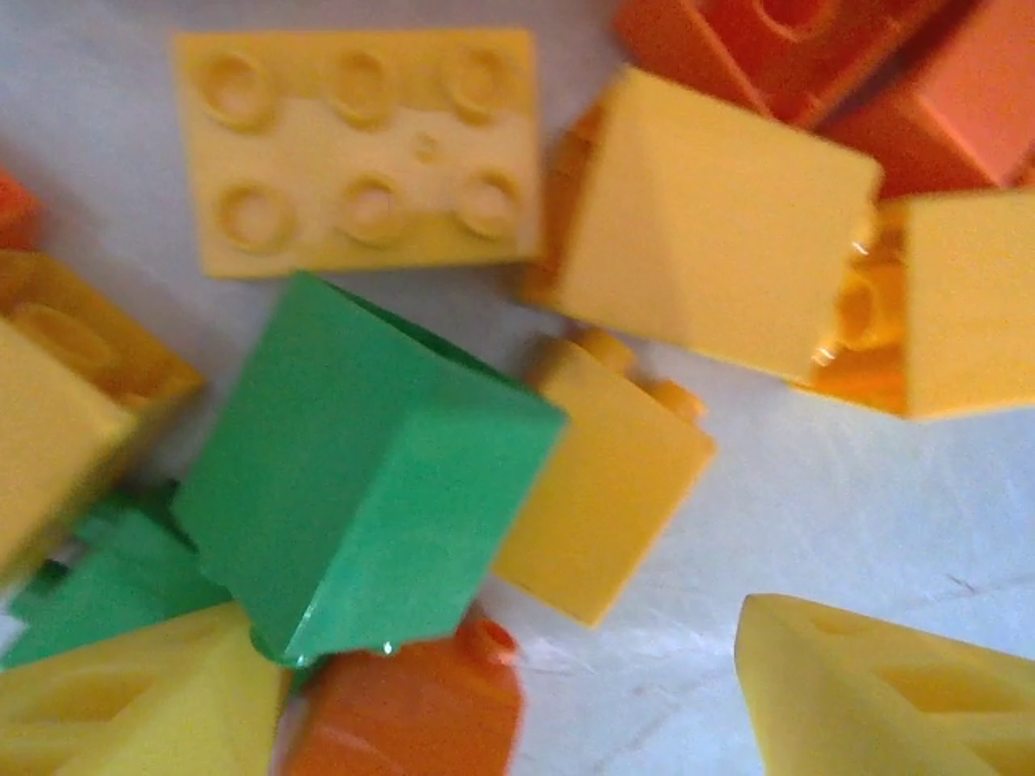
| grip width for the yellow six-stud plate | 3.1cm |
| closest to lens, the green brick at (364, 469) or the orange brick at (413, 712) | the green brick |
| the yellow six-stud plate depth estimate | 8.6cm |
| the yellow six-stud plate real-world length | 4.7cm |
